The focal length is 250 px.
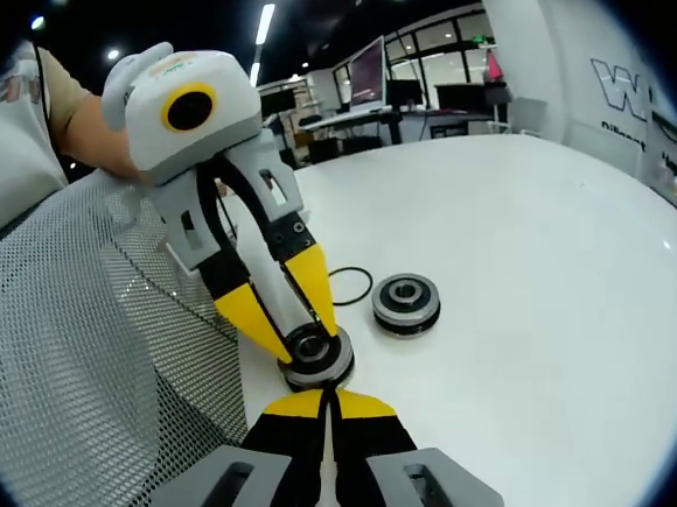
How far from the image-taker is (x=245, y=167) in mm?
129

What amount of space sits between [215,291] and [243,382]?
6.7 cm

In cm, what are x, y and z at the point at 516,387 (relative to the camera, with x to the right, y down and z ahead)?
(9.9, 7.1, 9.4)

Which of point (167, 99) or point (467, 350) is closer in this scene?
point (167, 99)

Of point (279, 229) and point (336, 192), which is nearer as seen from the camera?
point (279, 229)

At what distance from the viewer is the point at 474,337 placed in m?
0.130

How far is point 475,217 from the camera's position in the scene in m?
0.246

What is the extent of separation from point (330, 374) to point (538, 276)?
18.0 centimetres

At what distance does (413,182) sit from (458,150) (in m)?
0.281

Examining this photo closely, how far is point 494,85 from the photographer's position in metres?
1.436

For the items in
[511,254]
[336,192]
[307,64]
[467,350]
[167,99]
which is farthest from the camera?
[307,64]

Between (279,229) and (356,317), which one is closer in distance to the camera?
(279,229)

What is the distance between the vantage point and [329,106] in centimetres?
410.4

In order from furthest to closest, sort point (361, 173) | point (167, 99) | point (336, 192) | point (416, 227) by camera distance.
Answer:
point (361, 173)
point (336, 192)
point (416, 227)
point (167, 99)

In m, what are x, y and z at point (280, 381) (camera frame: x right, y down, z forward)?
(-0.034, 0.077, 0.131)

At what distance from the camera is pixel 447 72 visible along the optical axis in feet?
8.167

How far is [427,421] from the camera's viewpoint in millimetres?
96

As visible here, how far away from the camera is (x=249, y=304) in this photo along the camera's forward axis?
0.114 metres

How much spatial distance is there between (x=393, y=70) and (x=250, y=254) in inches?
177.39

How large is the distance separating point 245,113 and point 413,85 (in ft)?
8.717

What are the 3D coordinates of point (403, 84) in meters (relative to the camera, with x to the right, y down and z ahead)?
(0.656, -1.690, 1.979)

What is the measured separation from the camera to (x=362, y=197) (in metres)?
0.343

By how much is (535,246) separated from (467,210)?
0.097 meters
